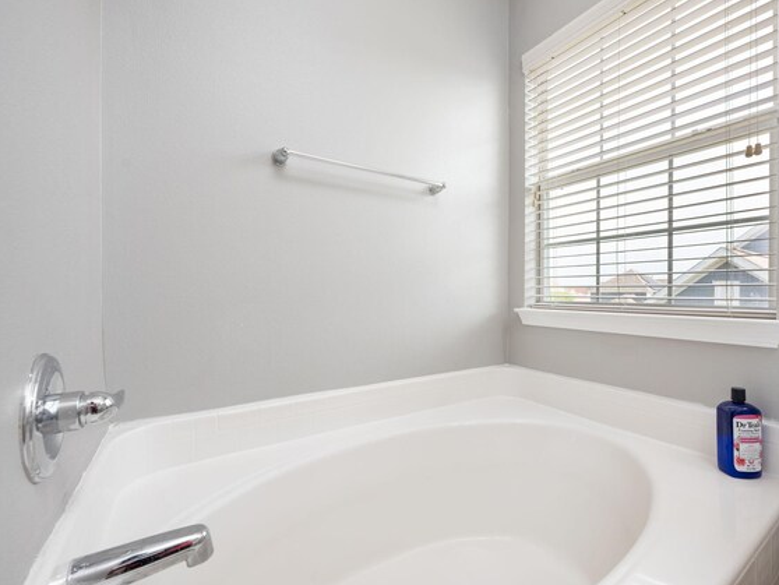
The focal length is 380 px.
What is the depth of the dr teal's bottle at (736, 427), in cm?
91.6
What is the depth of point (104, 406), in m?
0.546
